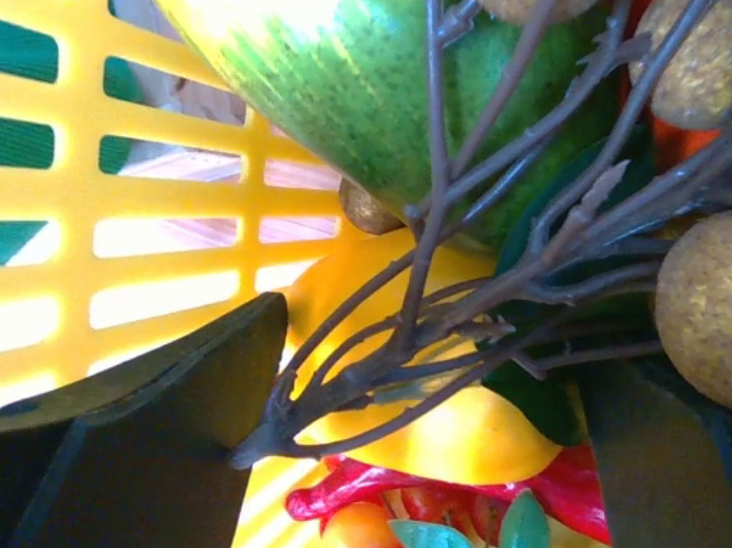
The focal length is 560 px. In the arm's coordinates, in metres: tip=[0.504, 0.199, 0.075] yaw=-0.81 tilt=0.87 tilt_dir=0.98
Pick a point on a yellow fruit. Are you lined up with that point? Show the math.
Yellow fruit: at (455, 433)
Where the gripper would land if it went straight down: (426, 309)
Error right in the image ≈ 0.015 m
Error up in the image ≈ -0.022 m
Image right, in the arm's axes = (cos(yaw), sin(yaw)) = (cos(-0.81), sin(-0.81)) = (0.689, -0.724)
Image up, in the arm's axes = (-sin(yaw), cos(yaw)) = (0.724, 0.689)
Move = error right * image right + error up * image up = 0.015 * (0.689, -0.724) + (-0.022) * (0.724, 0.689) = (-0.006, -0.026) m
Goal = tip + move = (0.504, 0.199) + (-0.006, -0.026) = (0.498, 0.173) m
Distance to move = sqrt((-0.006)^2 + (-0.026)^2) = 0.027 m
Lined up (within 0.02 m)? 0.027 >= 0.02, so no
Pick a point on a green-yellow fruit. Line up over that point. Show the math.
Green-yellow fruit: at (356, 55)
Where the gripper would land if it went straight down: (426, 309)
Error right in the image ≈ 0.008 m, ignoring height (the point only appears left of the landing spot because of the viewpoint)
Error up in the image ≈ 0.049 m
Image right, in the arm's axes = (cos(yaw), sin(yaw)) = (cos(-0.81), sin(-0.81)) = (0.689, -0.724)
Image up, in the arm's axes = (-sin(yaw), cos(yaw)) = (0.724, 0.689)
Move = error right * image right + error up * image up = 0.008 * (0.689, -0.724) + 0.049 * (0.724, 0.689) = (0.041, 0.028) m
Goal = tip + move = (0.504, 0.199) + (0.041, 0.028) = (0.545, 0.227) m
Distance to move = sqrt(0.041^2 + 0.028^2) = 0.050 m
Lined up before the move (within 0.02 m)? 0.050 >= 0.02, so no
